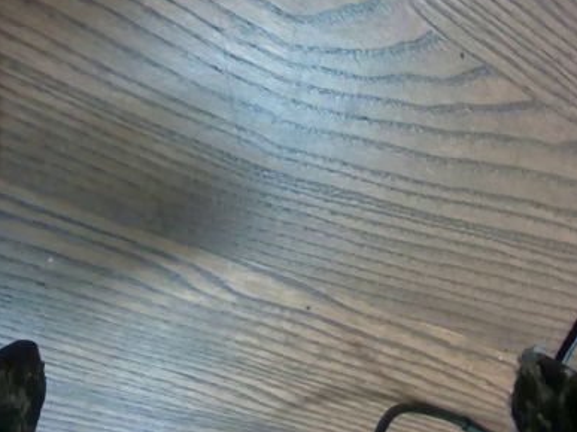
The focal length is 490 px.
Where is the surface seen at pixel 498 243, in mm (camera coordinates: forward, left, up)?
(244, -105, -14)

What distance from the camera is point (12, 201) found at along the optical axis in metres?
0.170

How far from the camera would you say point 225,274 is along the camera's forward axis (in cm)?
20.4

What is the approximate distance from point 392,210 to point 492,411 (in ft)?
0.484

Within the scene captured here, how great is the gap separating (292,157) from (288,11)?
0.184 feet

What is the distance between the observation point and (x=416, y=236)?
228 mm

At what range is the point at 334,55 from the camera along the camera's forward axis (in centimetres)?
19.0

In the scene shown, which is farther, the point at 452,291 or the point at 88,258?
the point at 452,291

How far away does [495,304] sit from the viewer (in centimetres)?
25.6

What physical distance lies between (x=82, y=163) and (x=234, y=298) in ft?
0.271

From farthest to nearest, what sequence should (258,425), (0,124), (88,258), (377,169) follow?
(258,425) → (377,169) → (88,258) → (0,124)

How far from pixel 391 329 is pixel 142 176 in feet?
0.458

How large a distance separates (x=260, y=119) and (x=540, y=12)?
136mm

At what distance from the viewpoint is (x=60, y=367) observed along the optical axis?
19.4 cm

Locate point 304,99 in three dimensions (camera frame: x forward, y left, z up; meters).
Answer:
(0.192, -0.006, 0.047)

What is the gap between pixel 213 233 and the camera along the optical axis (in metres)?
0.197

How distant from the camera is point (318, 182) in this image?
0.670ft

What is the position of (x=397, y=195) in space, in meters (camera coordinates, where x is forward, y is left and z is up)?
(0.218, -0.049, 0.009)

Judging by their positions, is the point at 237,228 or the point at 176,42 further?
the point at 237,228

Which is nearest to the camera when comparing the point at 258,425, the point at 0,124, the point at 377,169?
the point at 0,124

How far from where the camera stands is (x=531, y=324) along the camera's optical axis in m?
0.268

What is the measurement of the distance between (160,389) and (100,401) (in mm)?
25
